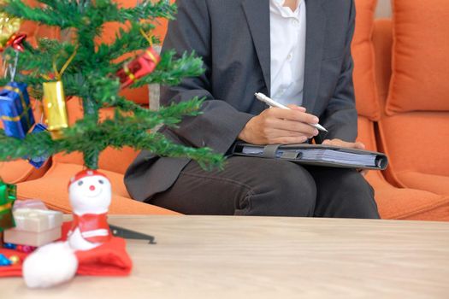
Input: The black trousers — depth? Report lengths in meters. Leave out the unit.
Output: 1.62
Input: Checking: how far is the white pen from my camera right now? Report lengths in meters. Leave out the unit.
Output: 1.70
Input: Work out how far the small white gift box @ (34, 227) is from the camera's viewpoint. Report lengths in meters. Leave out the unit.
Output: 1.18
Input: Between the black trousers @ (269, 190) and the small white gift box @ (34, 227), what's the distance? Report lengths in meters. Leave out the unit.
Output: 0.54
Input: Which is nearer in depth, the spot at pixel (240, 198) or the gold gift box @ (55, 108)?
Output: gold gift box @ (55, 108)
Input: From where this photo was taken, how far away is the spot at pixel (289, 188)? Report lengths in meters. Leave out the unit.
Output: 1.61
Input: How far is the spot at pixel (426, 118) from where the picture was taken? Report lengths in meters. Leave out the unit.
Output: 2.36
